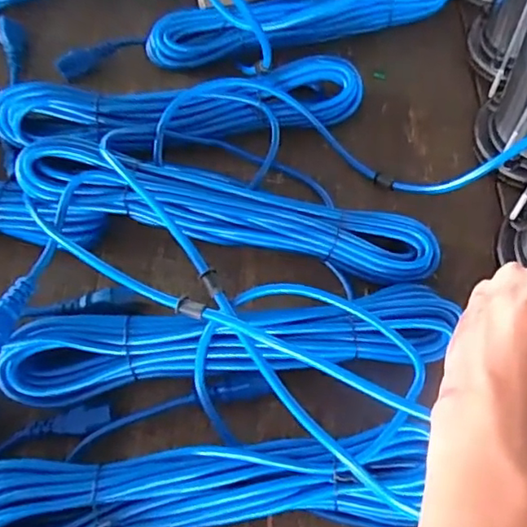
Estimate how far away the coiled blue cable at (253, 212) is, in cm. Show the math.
Endpoints: (17, 161), (440, 260)
Physical span ≈ 37.2 cm
Span in the image = √((440 − 17)² + (260 − 161)²) = 434 px
Focal length ≈ 570 px
Distance = focal length × physical span / span in the image = 570 × 37.2 / 434 = 48.9 cm
